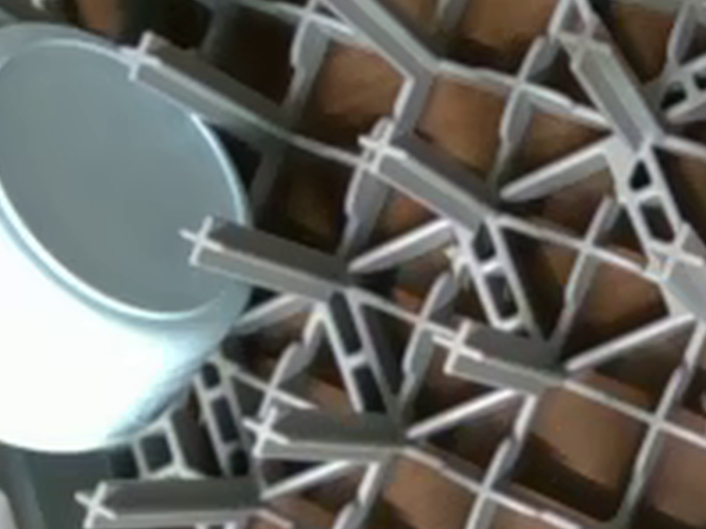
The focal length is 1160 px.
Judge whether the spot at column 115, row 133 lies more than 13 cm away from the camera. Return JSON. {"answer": true}
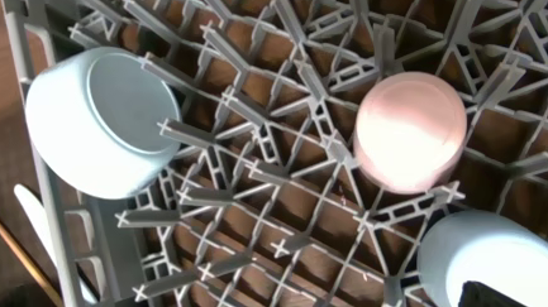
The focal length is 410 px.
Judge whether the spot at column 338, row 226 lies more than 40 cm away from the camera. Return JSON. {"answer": false}
